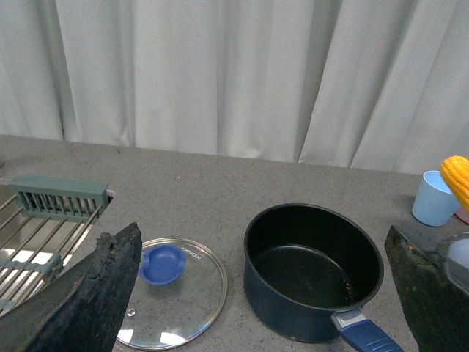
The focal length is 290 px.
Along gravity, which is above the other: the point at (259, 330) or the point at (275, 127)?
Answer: The point at (275, 127)
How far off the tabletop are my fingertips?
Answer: 27.8 cm
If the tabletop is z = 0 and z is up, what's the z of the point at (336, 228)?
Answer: 6.8 cm
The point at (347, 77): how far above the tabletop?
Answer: 21.1 cm
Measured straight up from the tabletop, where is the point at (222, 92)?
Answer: 15.2 cm
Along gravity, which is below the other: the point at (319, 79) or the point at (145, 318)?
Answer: The point at (145, 318)
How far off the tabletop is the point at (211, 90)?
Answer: 15.9 cm
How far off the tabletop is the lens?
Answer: 34.9 cm
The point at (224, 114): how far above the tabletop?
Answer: 10.1 cm
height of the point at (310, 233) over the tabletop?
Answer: 4.1 cm
